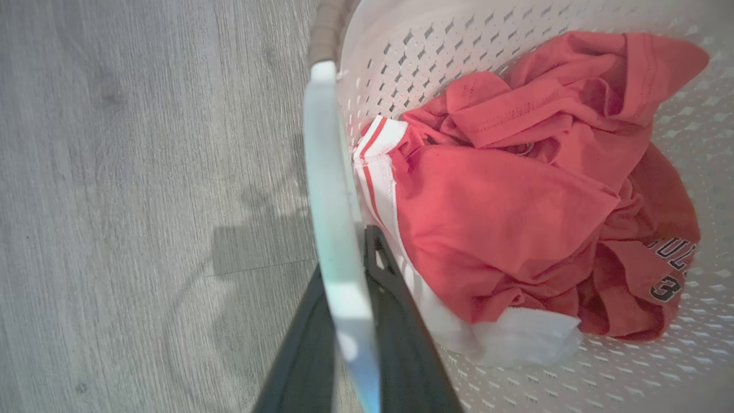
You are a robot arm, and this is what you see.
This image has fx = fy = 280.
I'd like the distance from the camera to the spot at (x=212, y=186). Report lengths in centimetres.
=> 23.8 cm.
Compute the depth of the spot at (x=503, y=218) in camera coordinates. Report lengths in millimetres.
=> 180 mm.
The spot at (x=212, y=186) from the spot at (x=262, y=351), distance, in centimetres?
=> 14.9 cm.
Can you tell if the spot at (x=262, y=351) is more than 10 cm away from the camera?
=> Yep.
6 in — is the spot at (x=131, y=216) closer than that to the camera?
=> Nope.
